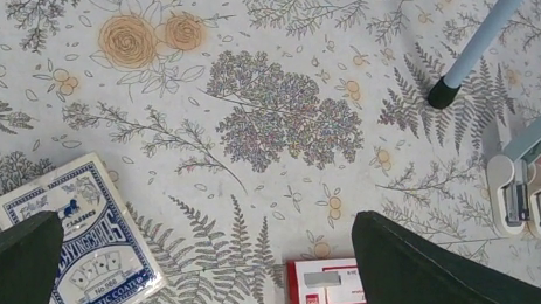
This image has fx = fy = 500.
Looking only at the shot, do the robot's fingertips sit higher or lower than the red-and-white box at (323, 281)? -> higher
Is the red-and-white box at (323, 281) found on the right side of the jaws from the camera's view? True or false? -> true
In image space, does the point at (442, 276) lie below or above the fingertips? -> below
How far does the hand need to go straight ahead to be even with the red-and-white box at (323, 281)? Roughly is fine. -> around 3 inches
